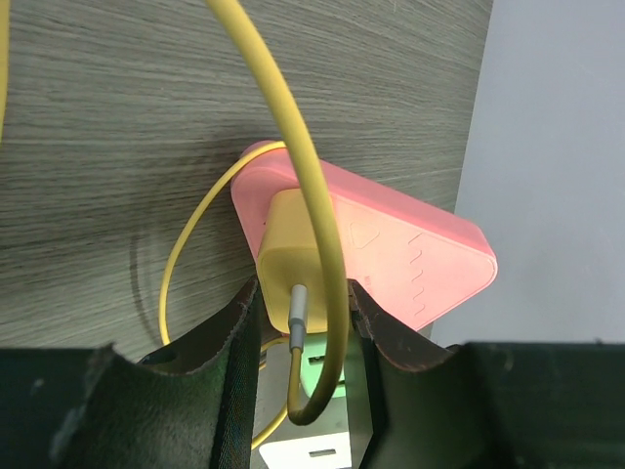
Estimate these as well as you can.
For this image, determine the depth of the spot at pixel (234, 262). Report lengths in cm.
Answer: The depth is 20.1 cm.
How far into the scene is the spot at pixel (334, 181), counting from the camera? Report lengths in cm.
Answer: Close to 17.0 cm.
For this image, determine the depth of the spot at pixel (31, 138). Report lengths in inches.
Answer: Roughly 4.8 in.
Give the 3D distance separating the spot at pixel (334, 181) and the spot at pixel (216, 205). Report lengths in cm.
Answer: About 5.8 cm apart.
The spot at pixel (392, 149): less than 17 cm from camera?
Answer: nope
